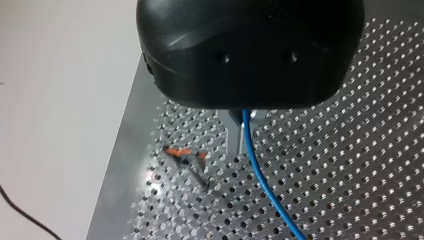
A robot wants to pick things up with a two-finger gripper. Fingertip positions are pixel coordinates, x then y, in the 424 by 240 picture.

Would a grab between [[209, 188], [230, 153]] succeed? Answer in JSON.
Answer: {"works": false, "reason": "misses"}

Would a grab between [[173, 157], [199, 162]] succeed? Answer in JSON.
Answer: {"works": false, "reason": "too_narrow"}

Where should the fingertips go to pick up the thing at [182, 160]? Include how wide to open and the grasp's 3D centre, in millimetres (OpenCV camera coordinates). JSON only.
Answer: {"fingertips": [[184, 174], [188, 144]], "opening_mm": 42, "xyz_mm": [-37, 43, 401]}

